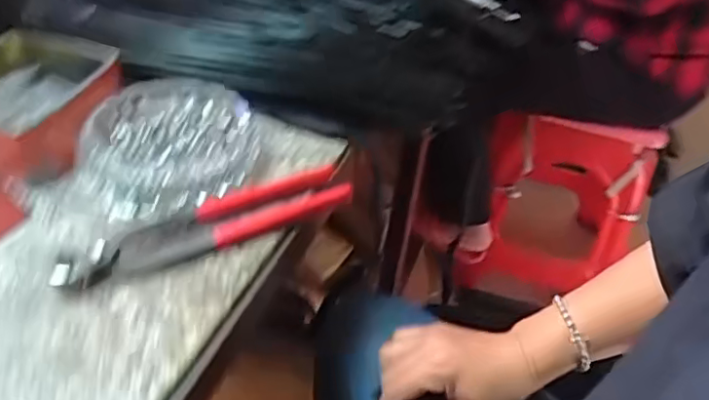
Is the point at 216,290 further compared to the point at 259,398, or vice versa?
the point at 259,398

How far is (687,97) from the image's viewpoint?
1.08 metres

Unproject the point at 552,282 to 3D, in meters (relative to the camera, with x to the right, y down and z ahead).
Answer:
(0.459, 0.190, 1.382)

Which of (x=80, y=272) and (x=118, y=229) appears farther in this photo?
(x=118, y=229)

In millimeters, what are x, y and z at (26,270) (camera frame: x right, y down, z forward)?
(-199, 43, 363)

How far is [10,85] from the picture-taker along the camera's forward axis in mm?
483

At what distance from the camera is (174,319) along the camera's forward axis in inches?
13.44

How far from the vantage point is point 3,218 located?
39.7cm

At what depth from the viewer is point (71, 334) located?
1.070ft

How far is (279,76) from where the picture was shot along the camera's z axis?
0.50 metres

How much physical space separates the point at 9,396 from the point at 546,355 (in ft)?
1.14

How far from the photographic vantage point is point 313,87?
506 millimetres

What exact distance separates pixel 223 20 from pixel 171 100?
0.329 ft

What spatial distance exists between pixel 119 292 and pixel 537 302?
119.2 cm

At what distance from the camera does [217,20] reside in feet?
1.73

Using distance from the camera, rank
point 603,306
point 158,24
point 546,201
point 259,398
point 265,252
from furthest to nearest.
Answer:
point 546,201
point 259,398
point 158,24
point 603,306
point 265,252

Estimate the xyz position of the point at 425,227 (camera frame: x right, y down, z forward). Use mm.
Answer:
(146, 57, 1235)

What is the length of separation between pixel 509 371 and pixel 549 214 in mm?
1378

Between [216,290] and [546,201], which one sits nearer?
[216,290]

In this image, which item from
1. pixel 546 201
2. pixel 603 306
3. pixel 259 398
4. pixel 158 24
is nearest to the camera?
pixel 603 306

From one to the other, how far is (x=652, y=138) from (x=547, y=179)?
0.48 metres

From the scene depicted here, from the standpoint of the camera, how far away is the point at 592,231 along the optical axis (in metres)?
1.87

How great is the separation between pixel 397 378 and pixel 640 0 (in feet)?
2.54
